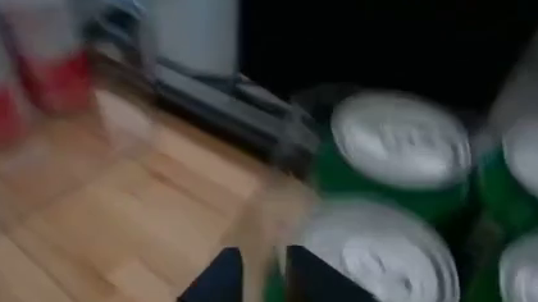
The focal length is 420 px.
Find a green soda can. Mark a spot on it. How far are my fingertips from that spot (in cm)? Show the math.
Where the fingertips would meet: at (254, 263), depth ≈ 10.9 cm
Green soda can: at (393, 155), depth ≈ 17.0 cm
Forward = object depth − fingertip depth = 17.0 − 10.9 = 6.1 cm
Right of the fingertips ≈ 6.3 cm
Down from the fingertips ≈ -3.4 cm
Distance = √(forward² + right² + down²) = √(6.1² + 6.3² + (-3.4)²) = 9.4 cm
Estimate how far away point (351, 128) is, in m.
0.18
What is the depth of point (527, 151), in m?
0.17
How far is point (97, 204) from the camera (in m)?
0.33
